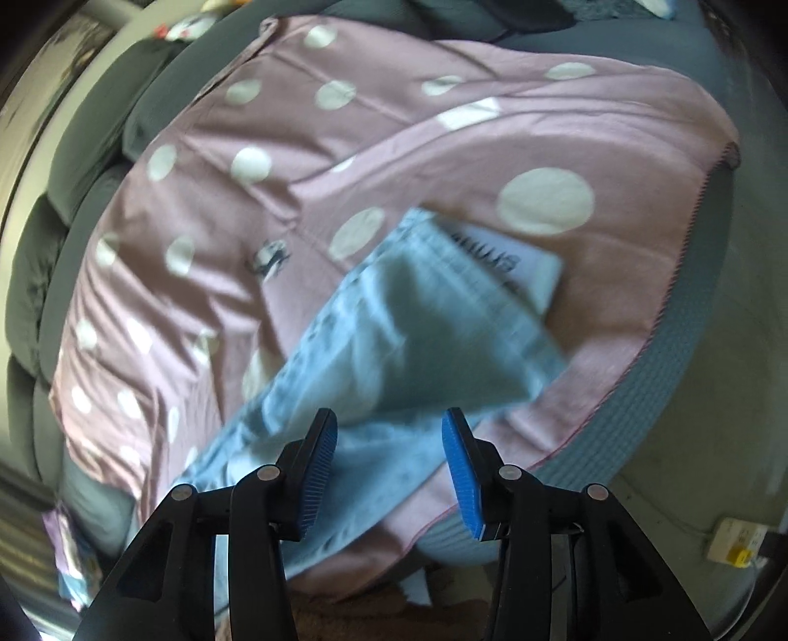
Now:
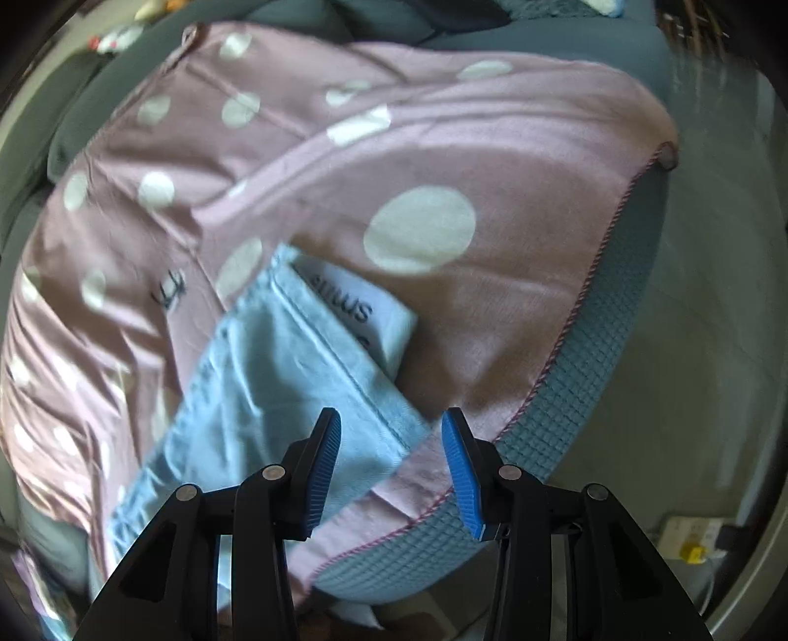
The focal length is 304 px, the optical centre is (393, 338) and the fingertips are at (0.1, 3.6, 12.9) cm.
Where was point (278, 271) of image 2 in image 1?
[417, 228]
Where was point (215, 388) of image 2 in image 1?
[340, 334]
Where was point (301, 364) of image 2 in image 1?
[444, 306]
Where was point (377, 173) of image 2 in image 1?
[495, 154]
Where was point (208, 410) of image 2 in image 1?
[327, 357]
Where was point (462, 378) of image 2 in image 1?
[596, 320]
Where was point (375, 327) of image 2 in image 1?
[523, 274]
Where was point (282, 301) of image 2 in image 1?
[421, 253]
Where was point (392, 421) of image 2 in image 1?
[536, 356]
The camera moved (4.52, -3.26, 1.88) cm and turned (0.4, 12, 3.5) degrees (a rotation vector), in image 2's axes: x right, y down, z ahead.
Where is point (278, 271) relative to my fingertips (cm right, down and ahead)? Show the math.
In image 1: (417, 228)
Lens distortion: too large to triangulate
Depth ≈ 20.3 cm
Right of the camera ≈ -8.2 cm
Down from the camera ≈ -4.8 cm
From the fingertips = (right, down, depth) - fingertips = (-8.2, -4.8, 20.3) - (0.1, 3.6, 12.9) = (-8.3, -8.4, 7.4) cm
Would closing now pinch that exact spot? no
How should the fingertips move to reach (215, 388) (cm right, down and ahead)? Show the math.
In image 1: (340, 334)
Lens distortion: too large to triangulate
Depth ≈ 19.6 cm
Right of the camera ≈ -13.2 cm
Down from the camera ≈ 3.7 cm
From the fingertips = (right, down, depth) - fingertips = (-13.2, 3.7, 19.6) - (0.1, 3.6, 12.9) = (-13.3, 0.1, 6.7) cm
Would closing now pinch that exact spot? no
